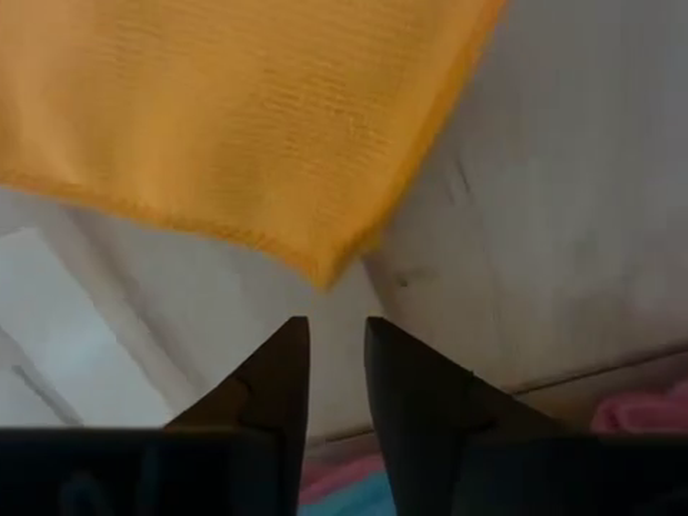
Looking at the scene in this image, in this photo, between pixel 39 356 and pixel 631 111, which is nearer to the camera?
pixel 631 111

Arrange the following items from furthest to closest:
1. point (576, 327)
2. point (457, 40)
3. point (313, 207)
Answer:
point (576, 327), point (313, 207), point (457, 40)

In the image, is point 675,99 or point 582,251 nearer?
point 675,99

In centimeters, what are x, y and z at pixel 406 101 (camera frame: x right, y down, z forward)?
(1.4, -3.7, 11.0)

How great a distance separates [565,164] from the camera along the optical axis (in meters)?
0.121

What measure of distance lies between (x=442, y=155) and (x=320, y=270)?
0.149ft

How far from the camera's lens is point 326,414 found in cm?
17.5

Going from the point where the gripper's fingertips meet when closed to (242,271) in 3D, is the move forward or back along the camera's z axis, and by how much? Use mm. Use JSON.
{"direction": "forward", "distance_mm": 31}

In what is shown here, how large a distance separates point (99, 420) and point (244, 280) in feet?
0.333

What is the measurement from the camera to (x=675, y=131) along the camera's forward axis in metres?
0.117

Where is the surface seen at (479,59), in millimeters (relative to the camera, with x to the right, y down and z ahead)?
(30, -44, 107)

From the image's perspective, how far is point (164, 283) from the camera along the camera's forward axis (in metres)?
0.144

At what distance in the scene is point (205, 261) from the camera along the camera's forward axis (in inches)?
5.48

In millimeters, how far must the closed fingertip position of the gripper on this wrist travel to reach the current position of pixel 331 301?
37

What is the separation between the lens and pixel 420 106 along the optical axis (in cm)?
11.1

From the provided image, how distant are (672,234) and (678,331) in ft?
0.119

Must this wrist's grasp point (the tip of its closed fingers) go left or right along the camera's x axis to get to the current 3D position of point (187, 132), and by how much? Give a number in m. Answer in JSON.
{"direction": "left", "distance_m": 0.040}

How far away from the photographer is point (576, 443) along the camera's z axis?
0.136ft

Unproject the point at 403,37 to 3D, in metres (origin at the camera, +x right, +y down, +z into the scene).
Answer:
(0.013, -0.048, 0.103)

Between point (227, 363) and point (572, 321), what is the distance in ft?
0.374

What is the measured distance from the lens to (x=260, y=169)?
0.391 ft

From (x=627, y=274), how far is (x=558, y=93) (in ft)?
0.193

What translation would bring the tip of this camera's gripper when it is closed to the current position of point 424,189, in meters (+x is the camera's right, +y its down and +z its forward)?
(0.021, -0.038, 0.016)

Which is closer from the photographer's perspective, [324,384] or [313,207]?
[313,207]

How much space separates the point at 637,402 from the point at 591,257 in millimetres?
47

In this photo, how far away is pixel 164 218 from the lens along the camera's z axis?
4.98 inches

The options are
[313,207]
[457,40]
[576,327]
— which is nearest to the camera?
[457,40]
